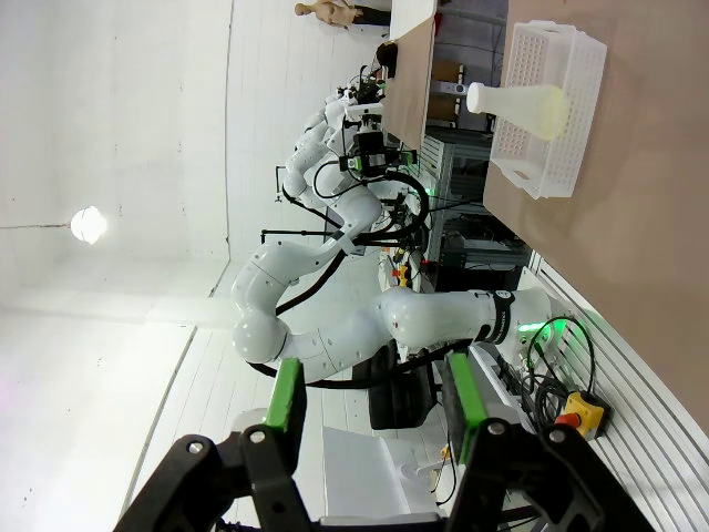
Is the point at (434, 409) out past 2 m from the camera?

Yes

Tell me how much more distant the point at (85, 42) is than the point at (644, 95). Report lengths in m.

2.6 m

Which is closer to where the photo was taken from, the point at (218, 217) or the point at (275, 38)?

The point at (275, 38)

how far apart the point at (275, 38) and the flask near (522, 102)
Report lengths in m.

3.6 m

